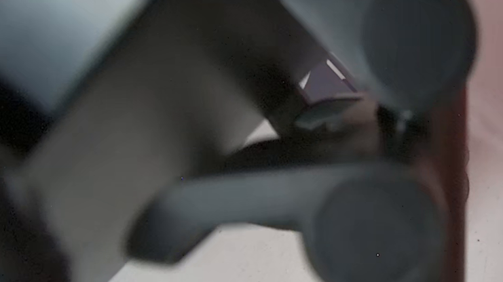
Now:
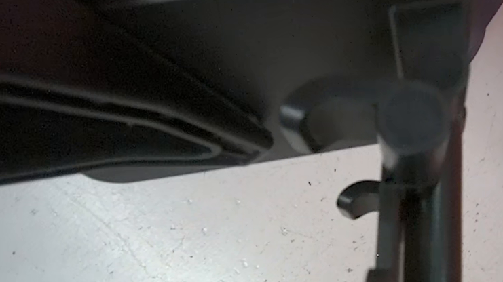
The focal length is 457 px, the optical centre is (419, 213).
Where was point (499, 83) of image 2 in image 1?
[487, 230]
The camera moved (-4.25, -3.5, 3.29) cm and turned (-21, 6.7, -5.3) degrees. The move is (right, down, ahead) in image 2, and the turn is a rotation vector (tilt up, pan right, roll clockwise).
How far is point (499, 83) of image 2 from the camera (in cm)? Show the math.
Match in image 1: (487, 230)
Lens distortion: small, but non-square pixels can throw off triangulation
Depth by eye ~ 35.3 cm
